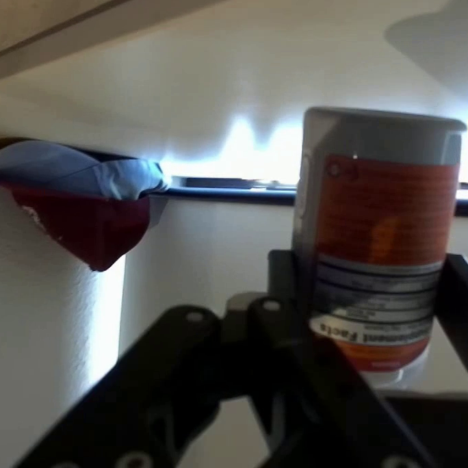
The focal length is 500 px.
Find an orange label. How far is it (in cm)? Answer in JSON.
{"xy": [382, 214], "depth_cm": 14.2}
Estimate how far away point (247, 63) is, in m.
0.242
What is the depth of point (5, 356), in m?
0.772
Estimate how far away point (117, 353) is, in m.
0.911
